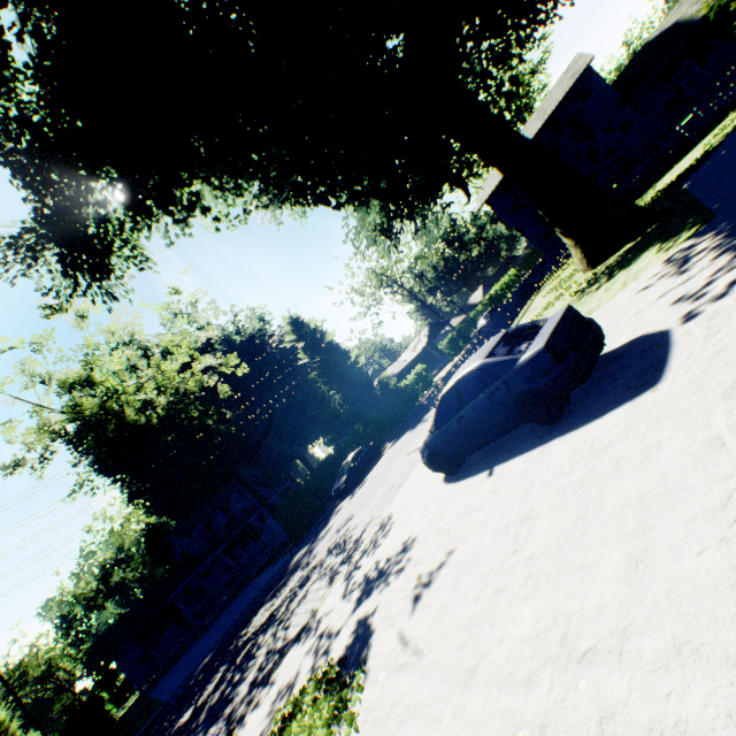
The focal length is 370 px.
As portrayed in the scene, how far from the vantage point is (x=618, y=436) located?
435cm

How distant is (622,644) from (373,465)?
971 inches

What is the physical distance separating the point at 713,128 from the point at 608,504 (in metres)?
25.3

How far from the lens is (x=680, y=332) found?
507cm

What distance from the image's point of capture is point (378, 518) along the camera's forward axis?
11.4m

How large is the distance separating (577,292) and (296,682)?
14210mm

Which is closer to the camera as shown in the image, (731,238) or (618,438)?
(618,438)

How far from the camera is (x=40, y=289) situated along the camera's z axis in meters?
13.6

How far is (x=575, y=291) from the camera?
14062mm

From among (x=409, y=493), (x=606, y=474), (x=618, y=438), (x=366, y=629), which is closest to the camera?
(x=606, y=474)

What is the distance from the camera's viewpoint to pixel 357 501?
18.0 meters

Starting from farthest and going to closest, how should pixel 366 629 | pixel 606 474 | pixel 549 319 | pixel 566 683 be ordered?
pixel 549 319 → pixel 366 629 → pixel 606 474 → pixel 566 683

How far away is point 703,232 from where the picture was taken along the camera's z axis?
24.7 feet

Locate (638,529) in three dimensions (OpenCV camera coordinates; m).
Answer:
(2.25, 1.34, 3.06)

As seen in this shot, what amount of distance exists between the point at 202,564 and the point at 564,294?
37.1m

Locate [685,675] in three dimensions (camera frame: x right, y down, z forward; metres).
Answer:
(1.76, 1.70, 2.03)

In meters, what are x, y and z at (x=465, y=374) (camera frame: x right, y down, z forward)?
(1.87, 0.12, 7.10)

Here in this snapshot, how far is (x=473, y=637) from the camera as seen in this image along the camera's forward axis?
3674 millimetres

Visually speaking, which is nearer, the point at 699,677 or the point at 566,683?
the point at 699,677

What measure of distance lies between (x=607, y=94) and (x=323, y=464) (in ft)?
107

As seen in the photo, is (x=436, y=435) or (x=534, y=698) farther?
(x=436, y=435)

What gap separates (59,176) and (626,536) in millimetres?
16467

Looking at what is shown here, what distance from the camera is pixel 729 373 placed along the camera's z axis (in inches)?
143
